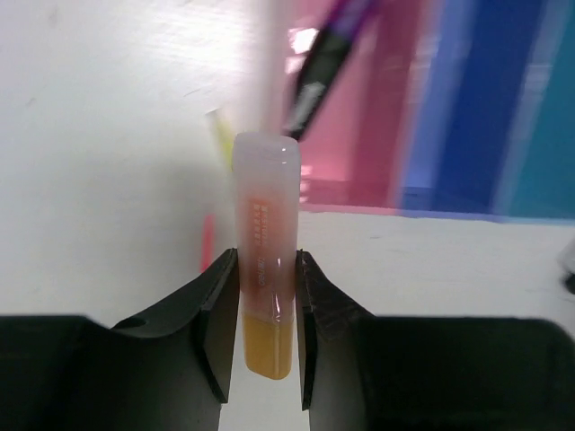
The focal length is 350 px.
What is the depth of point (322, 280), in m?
0.11
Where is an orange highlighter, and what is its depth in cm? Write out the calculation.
Pixel: (266, 206)
Opposite edges: (238, 255), (296, 255)
Size in pixels = 296 - 238 = 58 px
Actual size ≈ 2.2 cm
Depth = focal length · actual size / size in pixels = 350 · 2.2 / 58 = 13.3 cm
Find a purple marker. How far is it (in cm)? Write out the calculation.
Pixel: (322, 68)
Opposite edges: (306, 53), (339, 71)
Size in pixels = √((339 - 306)² + (71 - 53)²) = 38 px
Actual size ≈ 2.5 cm
Depth = focal length · actual size / size in pixels = 350 · 2.5 / 38 = 23.0 cm
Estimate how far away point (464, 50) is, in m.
0.26
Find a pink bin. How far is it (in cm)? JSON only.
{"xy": [359, 117], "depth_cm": 25.7}
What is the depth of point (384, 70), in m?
0.23
